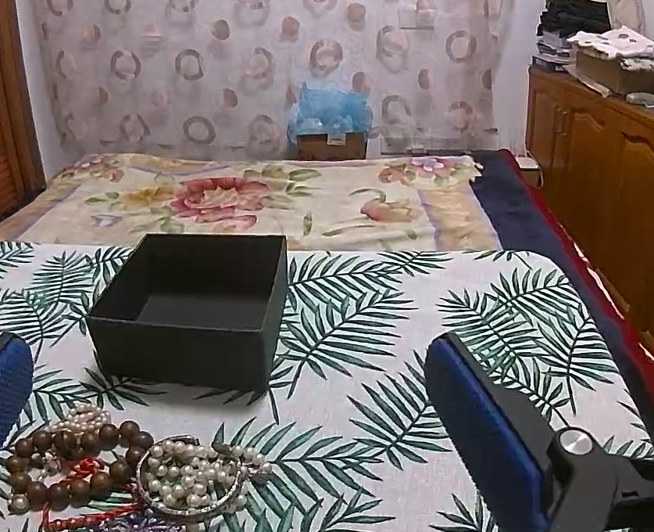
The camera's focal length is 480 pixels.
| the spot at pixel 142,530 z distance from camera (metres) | 0.216 |
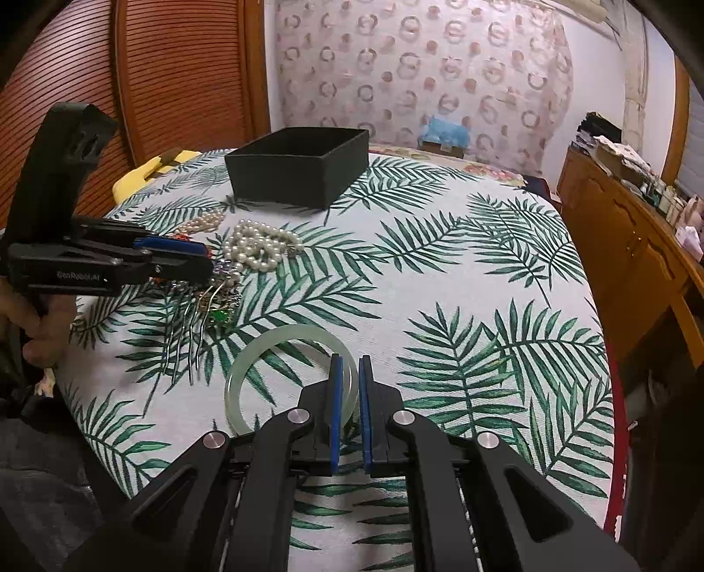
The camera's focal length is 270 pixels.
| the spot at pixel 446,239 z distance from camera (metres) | 0.225 |
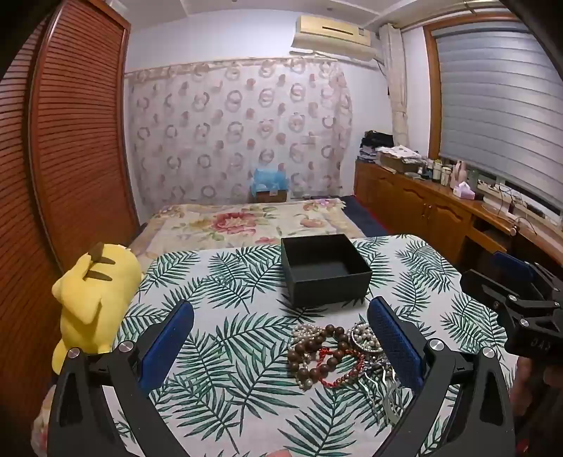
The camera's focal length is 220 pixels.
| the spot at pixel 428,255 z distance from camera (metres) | 0.443 |
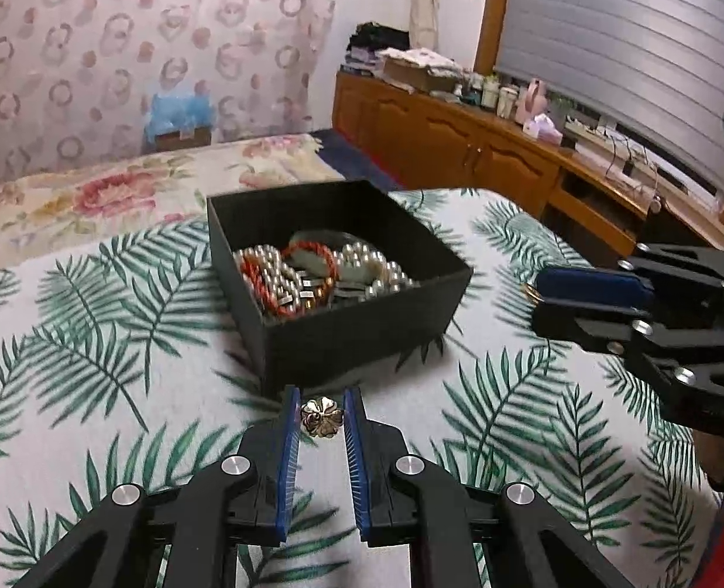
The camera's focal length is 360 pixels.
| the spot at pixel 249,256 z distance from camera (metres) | 0.226 |
